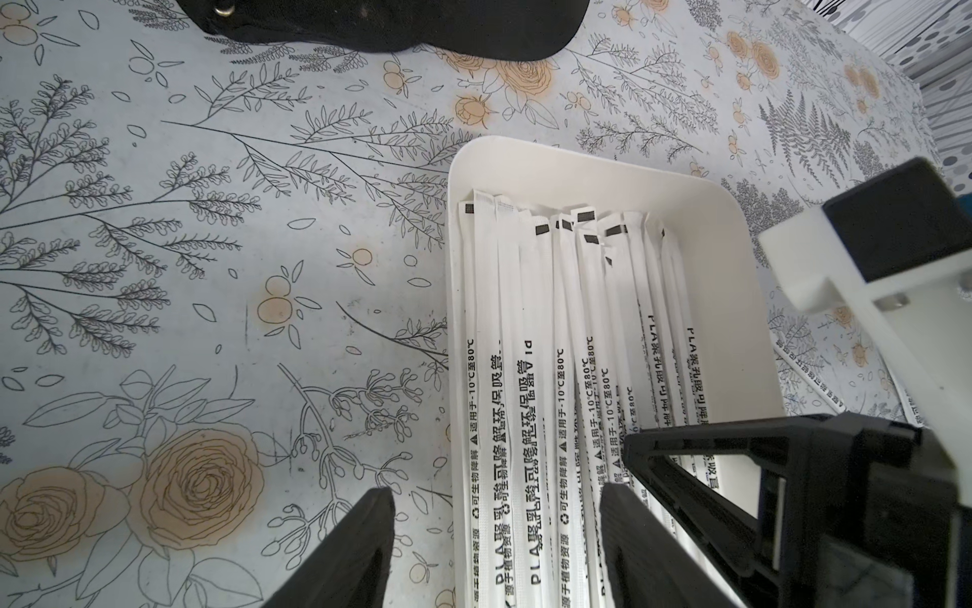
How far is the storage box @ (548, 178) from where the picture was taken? ~17.8 centimeters
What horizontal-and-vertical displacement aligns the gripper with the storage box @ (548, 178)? 3.0 centimeters right, 6.3 centimeters up
